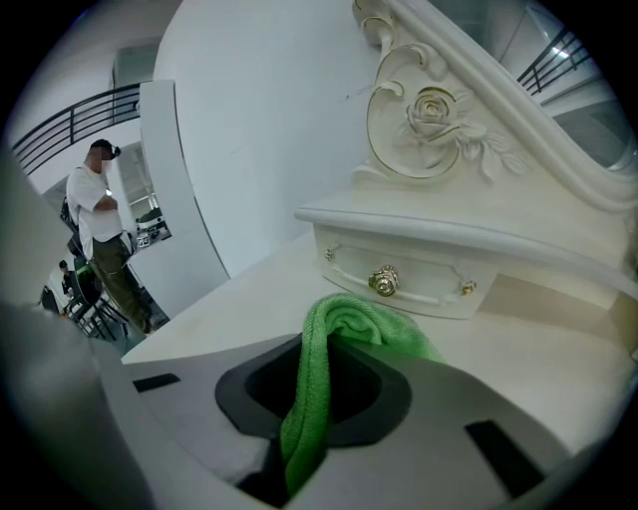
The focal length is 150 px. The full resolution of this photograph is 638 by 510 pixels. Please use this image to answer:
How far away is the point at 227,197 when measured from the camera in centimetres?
54.0

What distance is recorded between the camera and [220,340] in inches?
5.07

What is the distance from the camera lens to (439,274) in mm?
94

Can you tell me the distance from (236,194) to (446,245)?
605 mm

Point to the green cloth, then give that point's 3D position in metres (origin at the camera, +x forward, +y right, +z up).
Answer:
(349,324), at (0.107, 0.022, -0.049)

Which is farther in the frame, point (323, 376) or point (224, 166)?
point (224, 166)

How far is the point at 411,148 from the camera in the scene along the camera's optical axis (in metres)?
0.15

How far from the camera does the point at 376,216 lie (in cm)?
9.8

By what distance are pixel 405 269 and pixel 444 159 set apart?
0.15m

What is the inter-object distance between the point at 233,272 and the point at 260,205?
76.8 cm

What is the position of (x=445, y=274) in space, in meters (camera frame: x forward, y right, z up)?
(0.092, 0.091, -0.011)

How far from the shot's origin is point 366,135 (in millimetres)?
194

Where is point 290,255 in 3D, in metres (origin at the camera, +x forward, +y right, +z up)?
(0.263, -0.052, 0.006)

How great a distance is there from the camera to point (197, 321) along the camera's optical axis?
0.494 ft

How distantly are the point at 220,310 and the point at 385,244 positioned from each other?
0.650ft

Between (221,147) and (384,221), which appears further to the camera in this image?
(221,147)

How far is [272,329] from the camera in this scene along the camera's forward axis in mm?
138

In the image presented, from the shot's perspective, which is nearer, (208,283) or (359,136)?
(359,136)
